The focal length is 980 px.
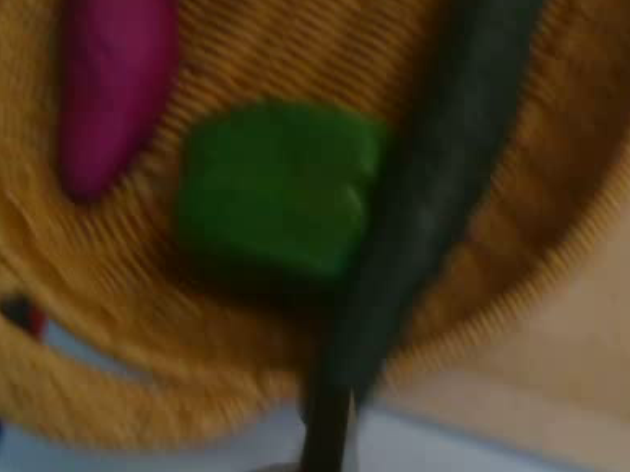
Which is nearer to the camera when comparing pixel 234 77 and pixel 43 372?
pixel 43 372

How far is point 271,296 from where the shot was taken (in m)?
0.365

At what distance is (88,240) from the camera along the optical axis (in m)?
0.377

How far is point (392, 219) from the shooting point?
33.4cm

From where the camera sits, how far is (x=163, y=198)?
1.291 ft

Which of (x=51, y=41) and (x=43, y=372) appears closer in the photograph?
(x=43, y=372)

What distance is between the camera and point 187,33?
0.409 metres

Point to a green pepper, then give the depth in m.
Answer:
[273,193], 0.346 m

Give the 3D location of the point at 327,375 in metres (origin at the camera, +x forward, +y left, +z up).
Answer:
(0.318, -0.004, -0.045)

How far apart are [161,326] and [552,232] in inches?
5.64

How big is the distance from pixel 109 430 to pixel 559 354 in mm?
165

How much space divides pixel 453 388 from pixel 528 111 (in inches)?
4.41

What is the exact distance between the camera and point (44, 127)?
15.37 inches

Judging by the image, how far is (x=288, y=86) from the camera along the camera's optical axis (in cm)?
39.7

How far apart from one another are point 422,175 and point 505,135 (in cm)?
4.3

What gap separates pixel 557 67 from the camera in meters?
0.383

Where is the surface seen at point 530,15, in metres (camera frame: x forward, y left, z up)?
(0.361, -0.080, 0.082)
